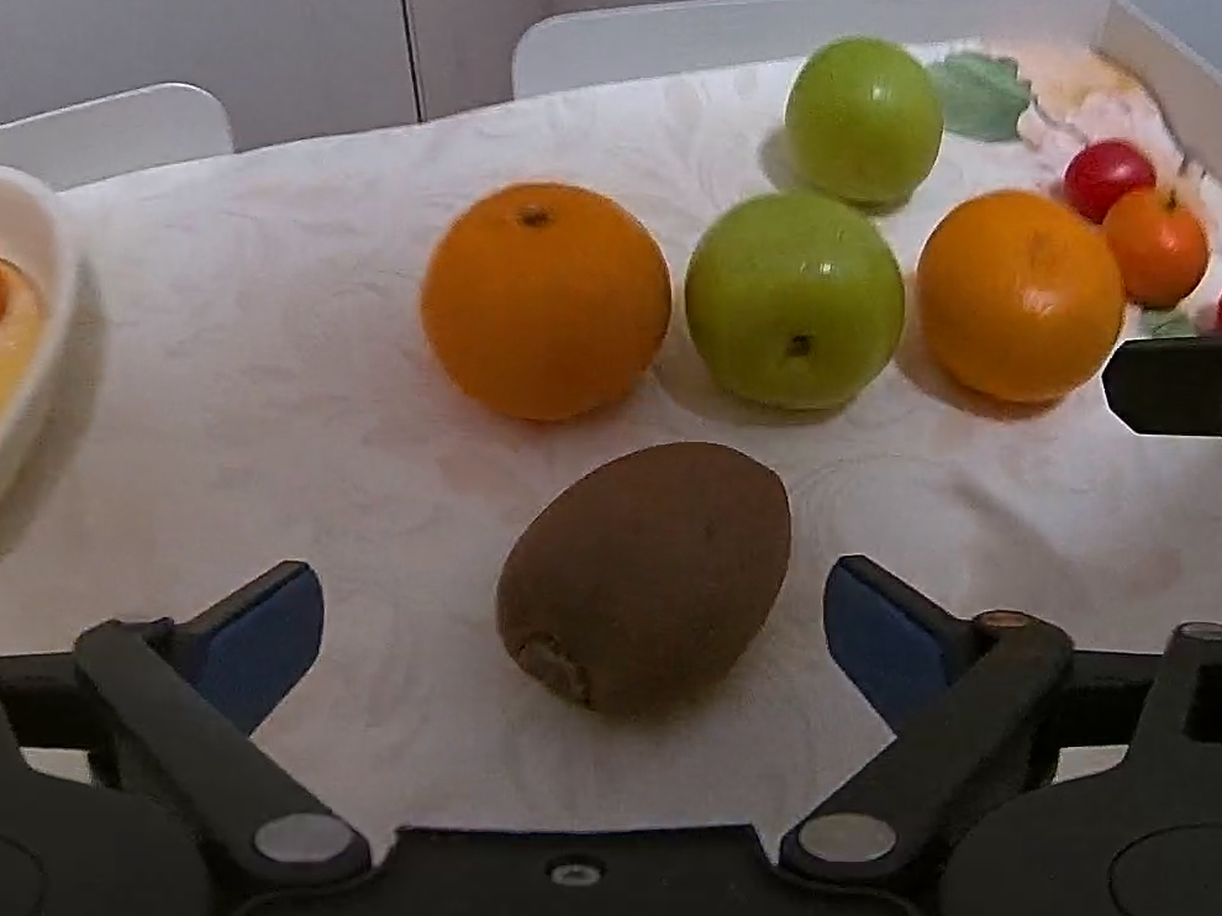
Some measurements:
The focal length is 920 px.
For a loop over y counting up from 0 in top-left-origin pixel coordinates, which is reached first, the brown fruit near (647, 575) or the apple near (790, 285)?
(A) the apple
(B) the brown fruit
A
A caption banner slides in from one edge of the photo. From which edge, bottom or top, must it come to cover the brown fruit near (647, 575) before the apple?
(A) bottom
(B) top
A
